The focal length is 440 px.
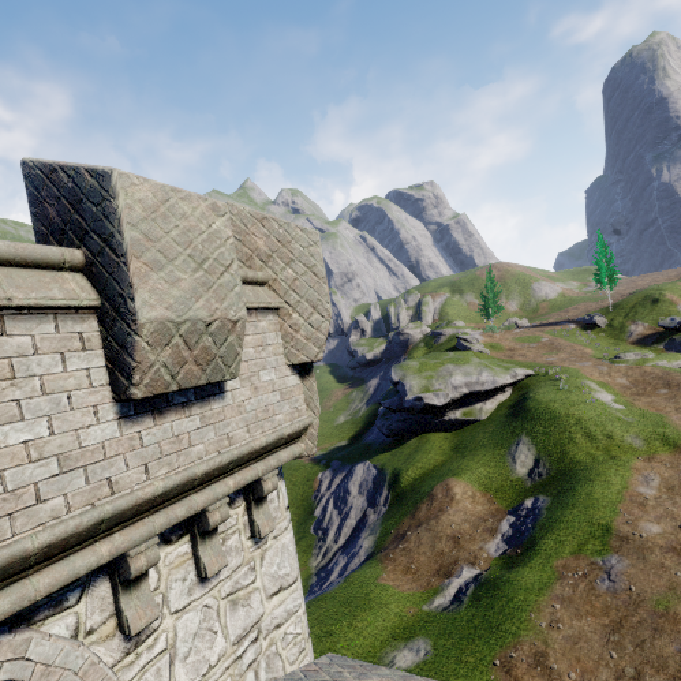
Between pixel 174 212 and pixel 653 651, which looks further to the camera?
pixel 653 651

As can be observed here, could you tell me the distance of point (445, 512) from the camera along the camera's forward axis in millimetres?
32275

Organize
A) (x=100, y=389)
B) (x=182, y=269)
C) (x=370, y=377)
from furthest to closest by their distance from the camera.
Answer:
(x=370, y=377) > (x=182, y=269) > (x=100, y=389)

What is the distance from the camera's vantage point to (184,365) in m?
3.83

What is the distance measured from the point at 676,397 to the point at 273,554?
135 feet

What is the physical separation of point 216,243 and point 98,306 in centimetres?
128

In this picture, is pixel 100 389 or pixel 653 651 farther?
pixel 653 651

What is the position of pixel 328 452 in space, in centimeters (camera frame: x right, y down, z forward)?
(-182, 1500, 5703)

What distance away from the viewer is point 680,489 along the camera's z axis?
87.5ft

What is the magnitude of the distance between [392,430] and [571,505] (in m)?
22.7

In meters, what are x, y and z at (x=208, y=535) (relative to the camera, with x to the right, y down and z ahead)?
(-1.50, 2.21, 4.65)

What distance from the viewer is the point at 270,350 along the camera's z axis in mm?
5682

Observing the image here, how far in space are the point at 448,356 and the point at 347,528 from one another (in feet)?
68.5

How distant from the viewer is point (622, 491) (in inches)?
1066

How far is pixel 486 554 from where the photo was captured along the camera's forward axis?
27.3m

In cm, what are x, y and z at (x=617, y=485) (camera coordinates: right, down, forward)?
(1690, 902, 2783)

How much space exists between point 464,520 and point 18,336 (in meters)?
32.9

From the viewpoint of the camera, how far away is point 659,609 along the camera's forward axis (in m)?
19.3

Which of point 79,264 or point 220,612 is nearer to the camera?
point 79,264

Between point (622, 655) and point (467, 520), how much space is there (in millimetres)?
13449

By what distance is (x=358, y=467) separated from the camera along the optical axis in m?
46.3

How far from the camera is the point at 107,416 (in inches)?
135

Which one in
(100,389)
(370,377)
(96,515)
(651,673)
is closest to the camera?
(96,515)
